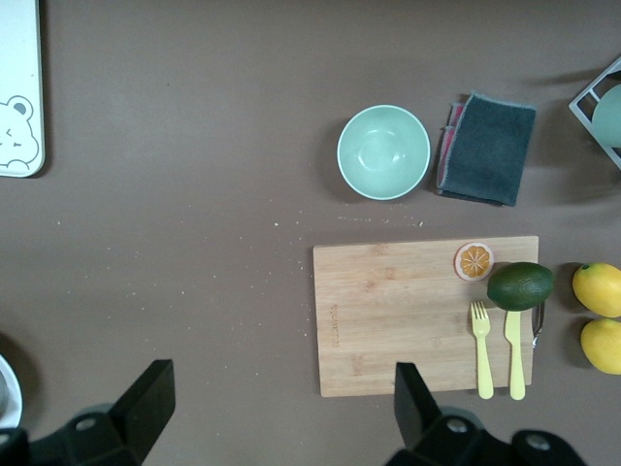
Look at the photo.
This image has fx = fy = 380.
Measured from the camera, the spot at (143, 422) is 12cm away.
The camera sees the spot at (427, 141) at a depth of 48cm.
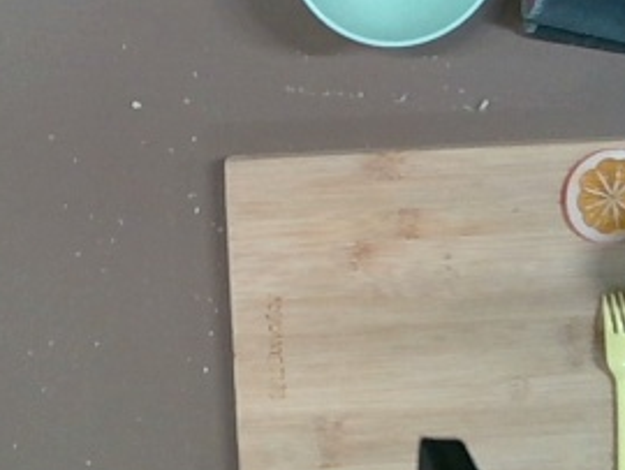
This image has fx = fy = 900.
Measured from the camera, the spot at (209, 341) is 58cm away.
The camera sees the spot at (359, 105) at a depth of 54cm.
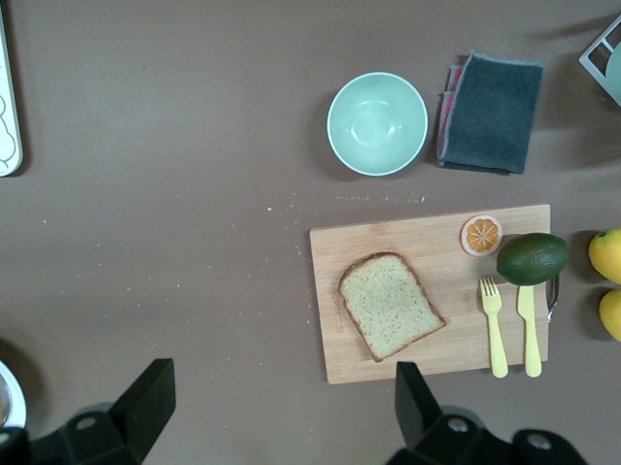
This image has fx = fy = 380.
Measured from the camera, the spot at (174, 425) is 59cm away.
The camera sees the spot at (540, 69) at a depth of 46cm.
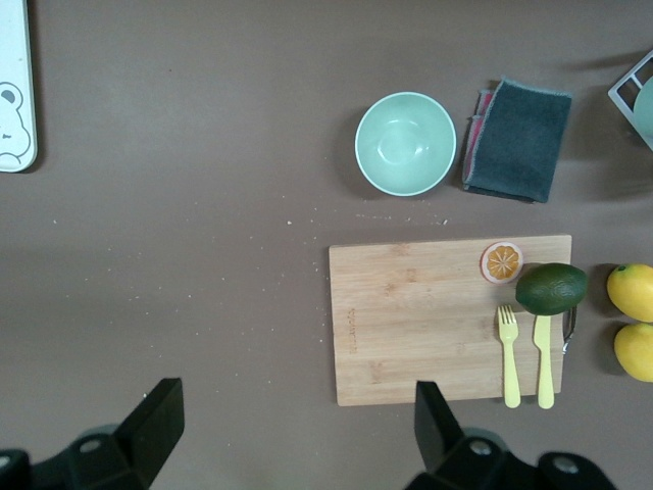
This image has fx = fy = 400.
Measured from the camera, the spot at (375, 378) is 57cm away.
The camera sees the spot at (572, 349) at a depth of 57cm.
